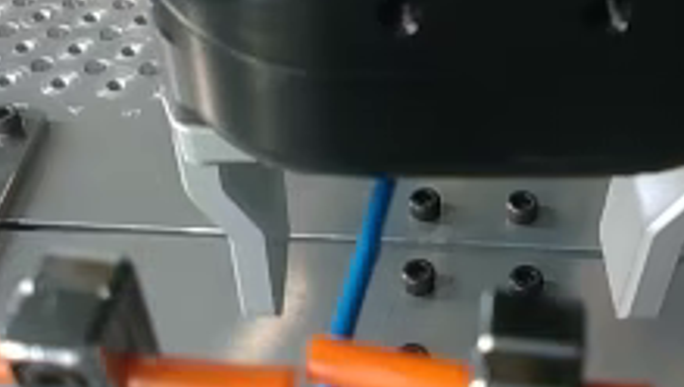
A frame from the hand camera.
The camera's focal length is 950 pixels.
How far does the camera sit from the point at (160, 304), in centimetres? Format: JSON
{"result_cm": 27.0}
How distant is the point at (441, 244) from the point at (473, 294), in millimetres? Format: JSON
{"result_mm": 21}
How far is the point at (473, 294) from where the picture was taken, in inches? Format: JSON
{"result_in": 10.5}
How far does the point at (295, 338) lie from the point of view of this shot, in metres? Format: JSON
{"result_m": 0.259}
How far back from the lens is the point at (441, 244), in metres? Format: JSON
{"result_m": 0.280}
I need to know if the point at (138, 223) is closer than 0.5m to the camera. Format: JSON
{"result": true}
